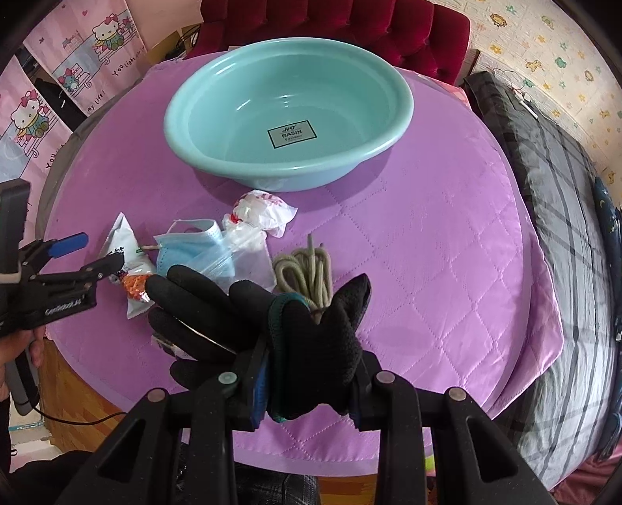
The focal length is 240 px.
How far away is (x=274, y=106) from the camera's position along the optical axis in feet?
1.03

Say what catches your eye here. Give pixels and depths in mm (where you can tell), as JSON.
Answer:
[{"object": "coiled green cord", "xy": [306, 275]}, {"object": "quilted purple cover", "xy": [448, 240], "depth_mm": 248}, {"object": "grey plaid bed", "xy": [567, 216]}, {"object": "crumpled white plastic bag", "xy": [263, 210], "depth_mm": 212}, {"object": "black glove", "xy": [240, 315], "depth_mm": 120}, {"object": "teal basin", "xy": [287, 114], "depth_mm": 311}]

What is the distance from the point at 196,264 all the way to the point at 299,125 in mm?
228

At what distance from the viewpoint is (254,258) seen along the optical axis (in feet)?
0.71

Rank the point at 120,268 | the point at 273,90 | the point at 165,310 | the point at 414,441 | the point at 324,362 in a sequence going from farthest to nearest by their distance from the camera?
the point at 273,90 → the point at 120,268 → the point at 165,310 → the point at 324,362 → the point at 414,441

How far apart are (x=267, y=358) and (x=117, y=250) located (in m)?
0.23

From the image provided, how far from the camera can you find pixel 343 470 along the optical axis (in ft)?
0.58

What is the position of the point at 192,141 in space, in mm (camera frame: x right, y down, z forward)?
(-126, -122, 220)

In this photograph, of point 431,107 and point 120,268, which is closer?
point 120,268

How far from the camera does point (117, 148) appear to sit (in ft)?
1.00

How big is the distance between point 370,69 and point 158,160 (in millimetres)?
324

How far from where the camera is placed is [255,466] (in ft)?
0.59

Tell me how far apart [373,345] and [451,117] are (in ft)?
1.25

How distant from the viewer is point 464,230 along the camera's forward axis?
9.92 inches

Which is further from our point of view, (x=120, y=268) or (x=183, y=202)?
(x=183, y=202)

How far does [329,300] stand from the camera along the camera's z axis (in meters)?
0.21

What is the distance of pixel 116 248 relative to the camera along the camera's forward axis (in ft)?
0.67

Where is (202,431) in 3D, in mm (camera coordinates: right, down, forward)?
(-29, 48, 47)
